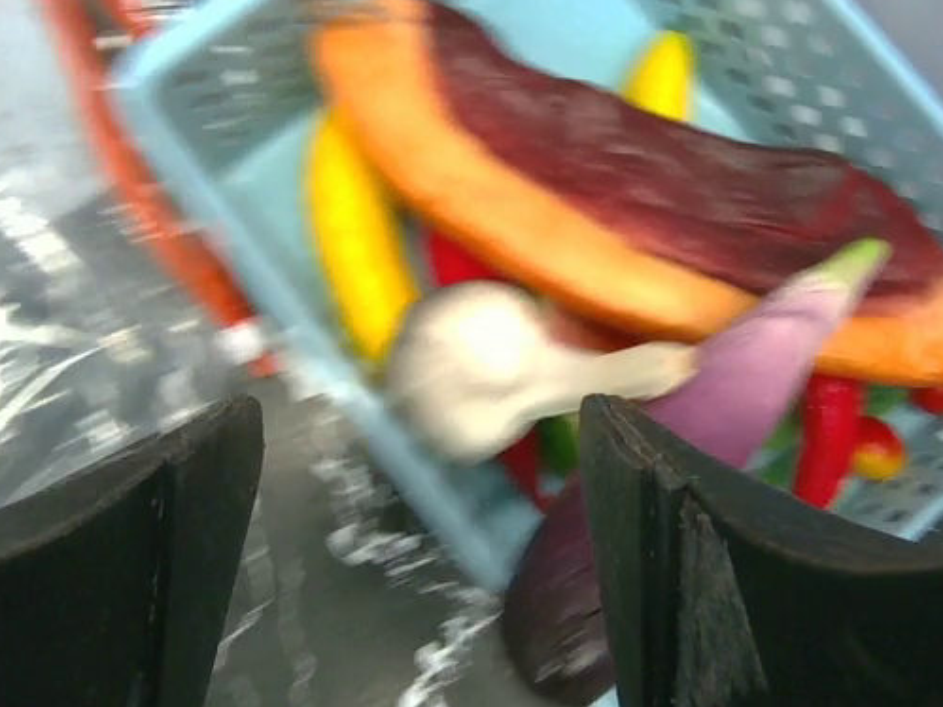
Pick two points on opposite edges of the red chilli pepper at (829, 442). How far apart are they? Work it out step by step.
True size ≈ 2.0 cm
Opposite edges: (802, 437), (855, 447)
Size in pixels = sqrt((855 - 802)^2 + (447 - 437)^2) = 54 px
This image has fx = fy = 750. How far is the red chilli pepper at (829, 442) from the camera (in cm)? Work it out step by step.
Depth = focal length * true size / size in pixels = 750 * 2.0 / 54 = 27.8 cm
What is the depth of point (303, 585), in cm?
29.4
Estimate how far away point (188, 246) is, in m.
0.288
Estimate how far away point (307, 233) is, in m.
0.305
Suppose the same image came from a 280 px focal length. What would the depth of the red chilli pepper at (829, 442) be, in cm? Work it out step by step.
Depth = focal length * true size / size in pixels = 280 * 2.0 / 54 = 10.4 cm
